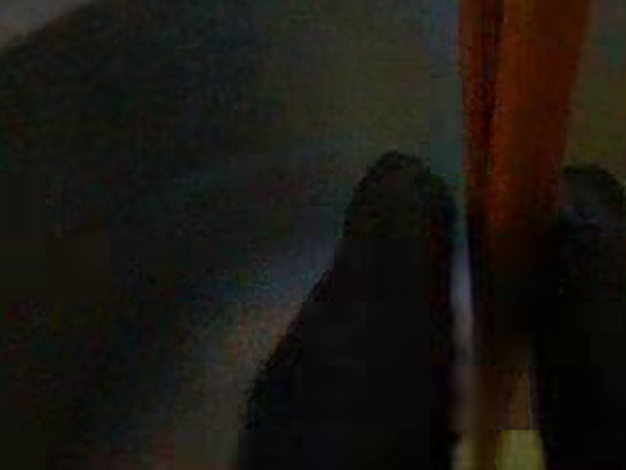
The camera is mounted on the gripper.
Estimate depth: the spot at pixel (551, 105). I need it in meters. Round it.

0.07 m.

Quick one: how much further out is the spot at pixel (341, 9) than the spot at pixel (403, 195), in meters? Round it.

0.19 m.

between the spot at pixel (385, 9) and the spot at pixel (517, 313) which is further from camera

The spot at pixel (385, 9).

